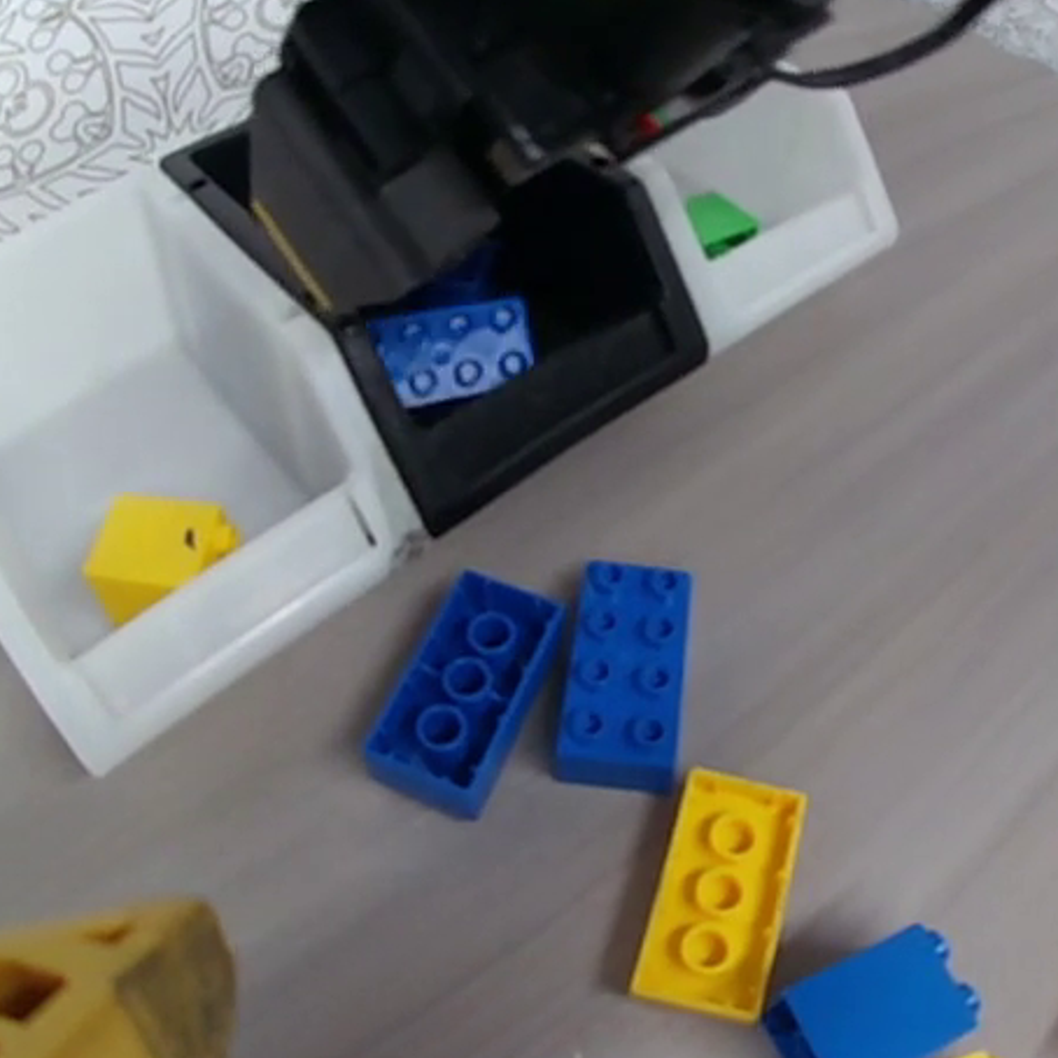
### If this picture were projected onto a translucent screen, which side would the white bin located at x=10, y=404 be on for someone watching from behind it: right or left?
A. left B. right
B

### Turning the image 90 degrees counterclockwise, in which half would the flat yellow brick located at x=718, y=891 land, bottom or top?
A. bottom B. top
B

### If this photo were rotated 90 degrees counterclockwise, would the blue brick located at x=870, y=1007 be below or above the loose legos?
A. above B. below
A

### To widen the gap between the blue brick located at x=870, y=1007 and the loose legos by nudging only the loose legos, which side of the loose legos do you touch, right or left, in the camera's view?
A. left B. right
B

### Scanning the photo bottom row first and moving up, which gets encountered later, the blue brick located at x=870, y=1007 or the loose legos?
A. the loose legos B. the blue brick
A

